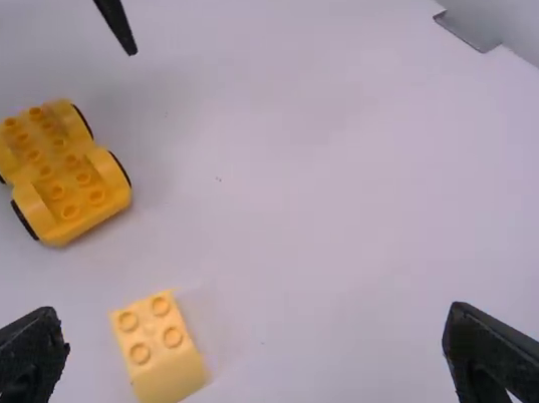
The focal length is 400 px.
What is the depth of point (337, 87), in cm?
32.3
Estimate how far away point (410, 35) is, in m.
0.373
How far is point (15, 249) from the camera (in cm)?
22.4
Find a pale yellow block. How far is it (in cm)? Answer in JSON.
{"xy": [166, 368], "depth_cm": 17.7}
